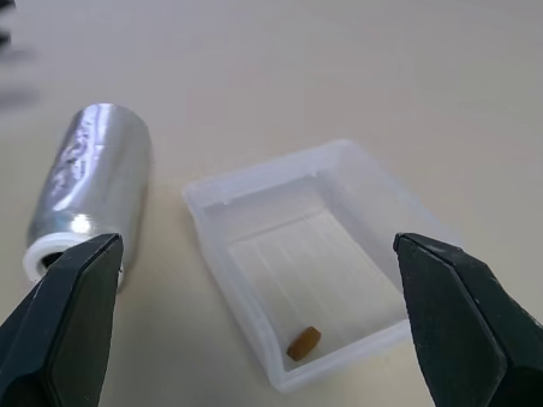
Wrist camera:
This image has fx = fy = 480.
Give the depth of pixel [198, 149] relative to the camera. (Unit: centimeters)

34.7 cm

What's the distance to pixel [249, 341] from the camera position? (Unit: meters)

0.232 m

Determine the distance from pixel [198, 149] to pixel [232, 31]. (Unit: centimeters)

20.7 cm

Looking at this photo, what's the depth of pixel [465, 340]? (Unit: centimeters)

9.2 cm

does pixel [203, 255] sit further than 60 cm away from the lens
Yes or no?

No

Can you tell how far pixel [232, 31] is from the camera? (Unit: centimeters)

49.9 cm

